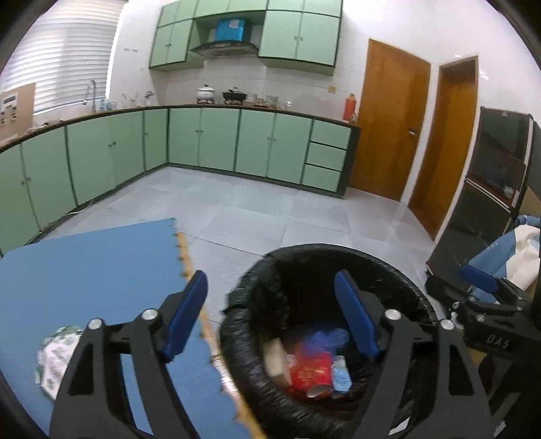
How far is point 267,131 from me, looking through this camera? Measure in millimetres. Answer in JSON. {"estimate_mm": 1906}
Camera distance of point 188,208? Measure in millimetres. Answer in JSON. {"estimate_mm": 1500}
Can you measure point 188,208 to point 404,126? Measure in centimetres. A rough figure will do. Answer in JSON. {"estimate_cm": 257}
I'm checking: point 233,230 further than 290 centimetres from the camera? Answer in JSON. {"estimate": false}
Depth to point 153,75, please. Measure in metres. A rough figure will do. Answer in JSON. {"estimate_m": 1.94}
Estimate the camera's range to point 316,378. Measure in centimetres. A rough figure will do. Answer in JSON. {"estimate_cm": 31}
